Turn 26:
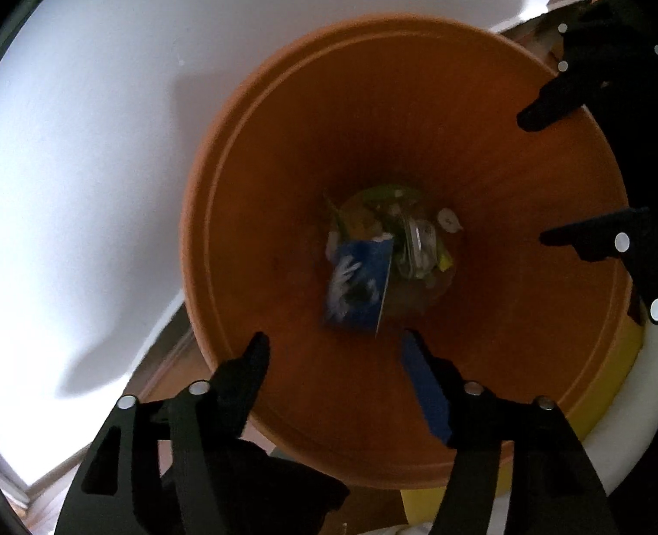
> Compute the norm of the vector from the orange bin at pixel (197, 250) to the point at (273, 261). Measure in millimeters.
66mm
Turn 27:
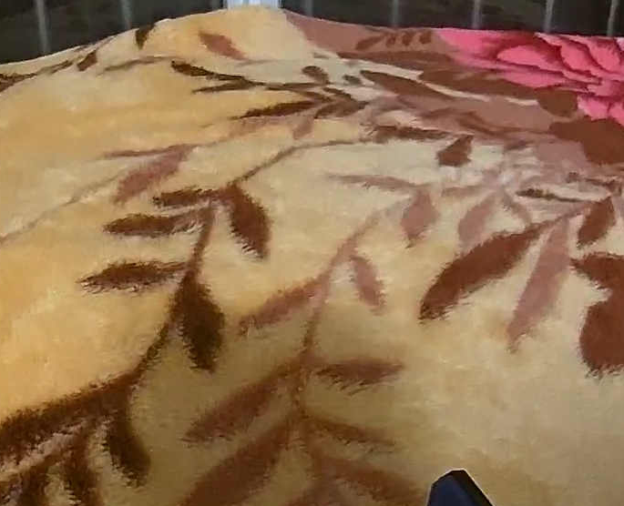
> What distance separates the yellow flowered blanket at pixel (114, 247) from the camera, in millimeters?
229mm
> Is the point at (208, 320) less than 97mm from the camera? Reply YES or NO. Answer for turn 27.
NO
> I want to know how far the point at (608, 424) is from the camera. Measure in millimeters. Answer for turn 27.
185mm
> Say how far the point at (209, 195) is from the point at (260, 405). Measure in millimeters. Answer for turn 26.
107mm
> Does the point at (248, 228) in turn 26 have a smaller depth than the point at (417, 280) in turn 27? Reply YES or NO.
YES
